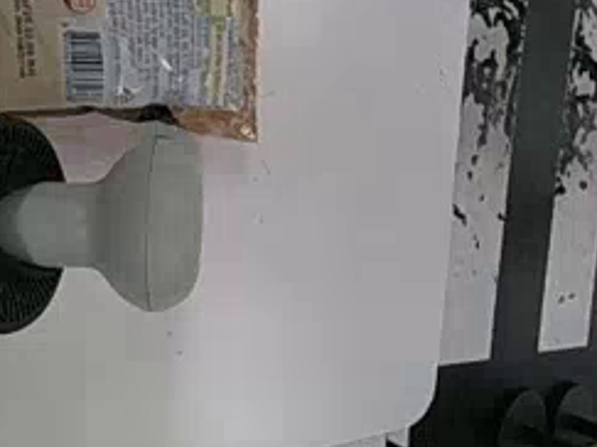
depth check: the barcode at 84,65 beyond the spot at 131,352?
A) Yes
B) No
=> B) No
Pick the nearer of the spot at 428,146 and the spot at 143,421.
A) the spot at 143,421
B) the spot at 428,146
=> A) the spot at 143,421
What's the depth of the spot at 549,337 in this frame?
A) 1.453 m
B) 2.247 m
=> B) 2.247 m
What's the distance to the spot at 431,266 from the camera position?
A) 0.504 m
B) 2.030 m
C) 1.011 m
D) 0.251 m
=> A) 0.504 m
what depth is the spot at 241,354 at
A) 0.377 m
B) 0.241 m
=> A) 0.377 m
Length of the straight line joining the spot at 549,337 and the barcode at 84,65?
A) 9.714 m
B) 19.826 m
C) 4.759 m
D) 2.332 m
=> D) 2.332 m
